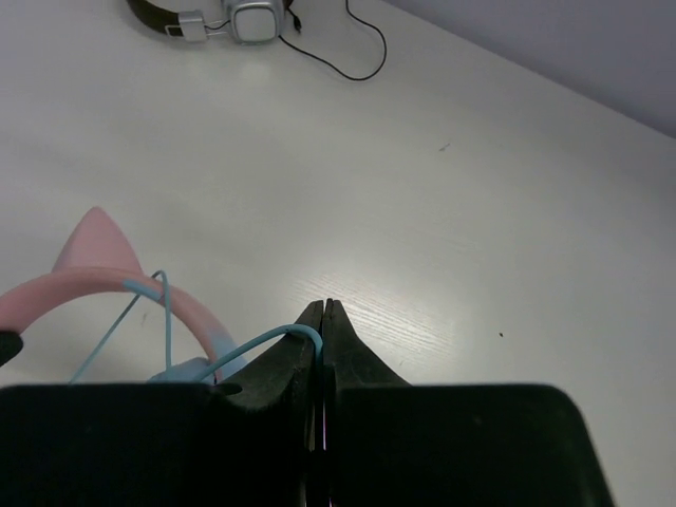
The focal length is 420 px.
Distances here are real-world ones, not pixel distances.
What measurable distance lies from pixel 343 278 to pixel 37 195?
1.009 ft

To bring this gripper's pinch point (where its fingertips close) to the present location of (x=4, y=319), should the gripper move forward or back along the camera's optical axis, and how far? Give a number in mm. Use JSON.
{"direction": "forward", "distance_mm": 66}

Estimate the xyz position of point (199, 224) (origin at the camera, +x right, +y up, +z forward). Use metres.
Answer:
(-0.142, 0.033, 0.420)

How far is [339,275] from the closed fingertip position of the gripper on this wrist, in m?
0.284

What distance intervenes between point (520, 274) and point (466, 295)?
0.247 feet

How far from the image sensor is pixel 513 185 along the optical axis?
514mm

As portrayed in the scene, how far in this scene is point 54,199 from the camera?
399mm

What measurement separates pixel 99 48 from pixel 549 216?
558 mm

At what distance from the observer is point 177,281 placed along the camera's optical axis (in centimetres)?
39.8

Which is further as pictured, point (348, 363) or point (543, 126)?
point (543, 126)

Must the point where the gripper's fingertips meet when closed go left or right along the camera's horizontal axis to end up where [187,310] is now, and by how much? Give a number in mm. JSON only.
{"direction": "left", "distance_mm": 70}

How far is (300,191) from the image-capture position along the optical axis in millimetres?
453

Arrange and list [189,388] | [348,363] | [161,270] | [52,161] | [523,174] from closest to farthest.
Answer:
[189,388] → [348,363] → [161,270] → [52,161] → [523,174]

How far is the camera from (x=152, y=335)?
1.242 feet

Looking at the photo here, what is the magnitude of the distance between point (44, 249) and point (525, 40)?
625mm

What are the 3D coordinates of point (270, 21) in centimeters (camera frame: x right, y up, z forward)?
(-7.8, 26.4, 46.6)

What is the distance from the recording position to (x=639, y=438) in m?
0.439

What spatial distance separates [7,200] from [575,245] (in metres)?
0.611

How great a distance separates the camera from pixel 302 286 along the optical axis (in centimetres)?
42.1

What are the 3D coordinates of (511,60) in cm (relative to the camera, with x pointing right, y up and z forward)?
(24.5, 28.0, 59.0)

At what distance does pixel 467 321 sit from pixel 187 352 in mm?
283

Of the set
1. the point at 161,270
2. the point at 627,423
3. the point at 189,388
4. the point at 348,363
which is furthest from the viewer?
the point at 627,423

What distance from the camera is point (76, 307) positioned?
0.373 metres

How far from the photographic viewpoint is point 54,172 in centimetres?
40.7

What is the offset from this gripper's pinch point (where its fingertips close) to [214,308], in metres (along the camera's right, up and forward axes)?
(-0.114, -0.030, 0.248)

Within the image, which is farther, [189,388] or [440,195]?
[440,195]

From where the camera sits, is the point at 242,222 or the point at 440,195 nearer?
the point at 242,222
